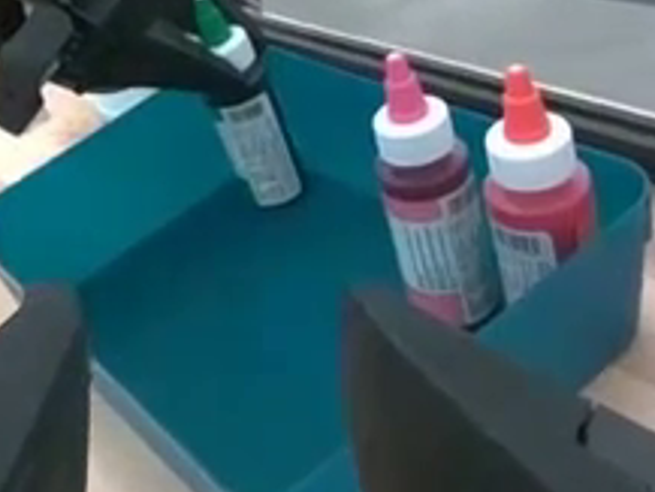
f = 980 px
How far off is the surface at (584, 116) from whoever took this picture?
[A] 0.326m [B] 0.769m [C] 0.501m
C
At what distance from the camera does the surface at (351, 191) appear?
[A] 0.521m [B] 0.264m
A
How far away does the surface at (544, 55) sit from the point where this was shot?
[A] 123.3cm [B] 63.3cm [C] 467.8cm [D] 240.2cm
D
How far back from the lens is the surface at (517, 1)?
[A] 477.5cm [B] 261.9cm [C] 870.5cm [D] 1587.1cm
B
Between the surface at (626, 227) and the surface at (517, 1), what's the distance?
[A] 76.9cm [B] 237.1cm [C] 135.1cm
B
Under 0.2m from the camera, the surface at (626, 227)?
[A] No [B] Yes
A
